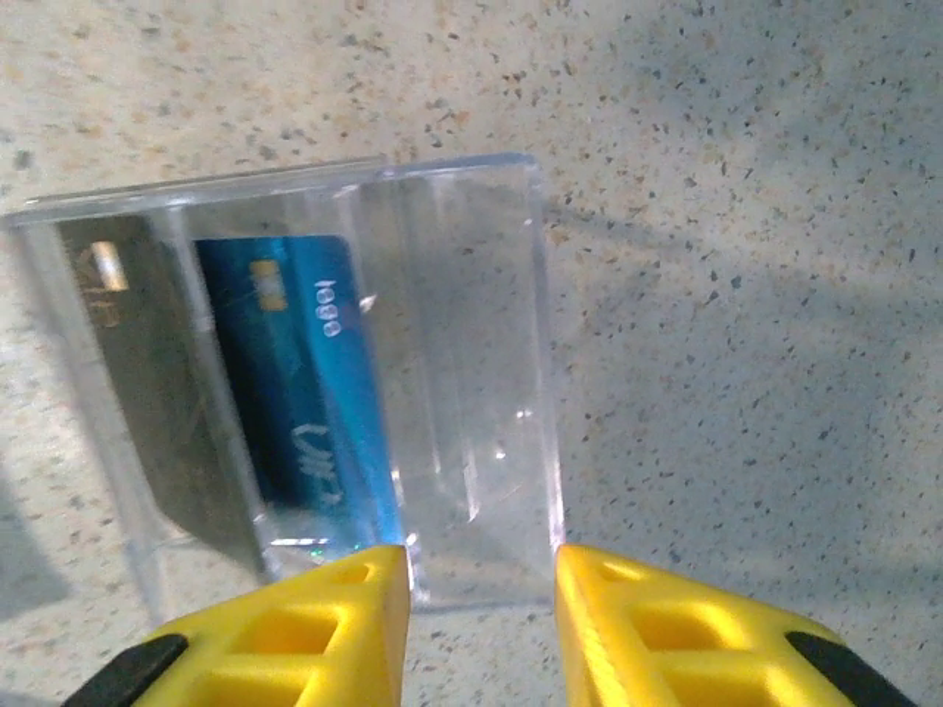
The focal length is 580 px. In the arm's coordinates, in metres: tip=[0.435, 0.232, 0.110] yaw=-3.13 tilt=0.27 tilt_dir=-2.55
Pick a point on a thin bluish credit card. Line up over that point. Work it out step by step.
Thin bluish credit card: pixel (283, 293)
Where the gripper would land: (411, 381)
Gap right in the picture ≈ -0.031 m
Gap up in the picture ≈ 0.037 m
Picture right, in the arm's axes = (cos(yaw), sin(yaw)) = (cos(-3.13), sin(-3.13)) = (-1.000, -0.012)
Picture up, in the arm's axes = (-sin(yaw), cos(yaw)) = (0.012, -1.000)
Move = gap right * picture right + gap up * picture up = -0.031 * (-1.000, -0.012) + 0.037 * (0.012, -1.000) = (0.031, -0.037) m
New position = tip + move = (0.435, 0.232) + (0.031, -0.037) = (0.466, 0.195) m
Distance to move = sqrt(0.031^2 + (-0.037)^2) = 0.048 m
Already lined up (within 0.02 m)? 0.048 >= 0.02, so no
